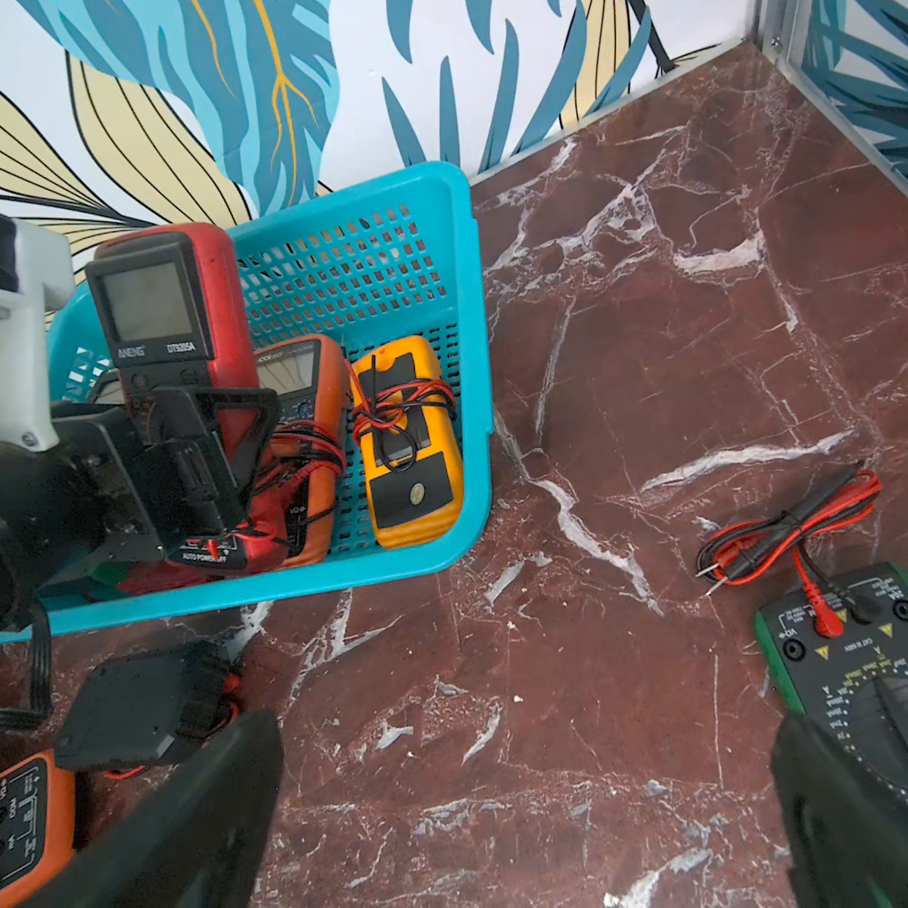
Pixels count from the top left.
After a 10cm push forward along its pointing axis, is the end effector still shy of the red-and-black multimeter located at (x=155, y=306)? Yep
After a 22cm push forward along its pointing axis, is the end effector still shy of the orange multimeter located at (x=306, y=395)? Yep
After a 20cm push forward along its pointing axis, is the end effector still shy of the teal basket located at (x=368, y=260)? Yep
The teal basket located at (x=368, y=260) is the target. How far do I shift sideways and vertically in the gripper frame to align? It's 0.119m left and 0.032m up.
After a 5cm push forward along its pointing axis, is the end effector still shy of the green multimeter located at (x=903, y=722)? Yep
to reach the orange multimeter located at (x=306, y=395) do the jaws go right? Nope
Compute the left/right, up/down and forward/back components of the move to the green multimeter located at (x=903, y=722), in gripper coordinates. Go 0.177m right, 0.122m down and 0.096m forward.
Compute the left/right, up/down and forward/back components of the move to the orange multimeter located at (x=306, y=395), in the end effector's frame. Shift 0.161m left, 0.050m down and 0.295m forward.
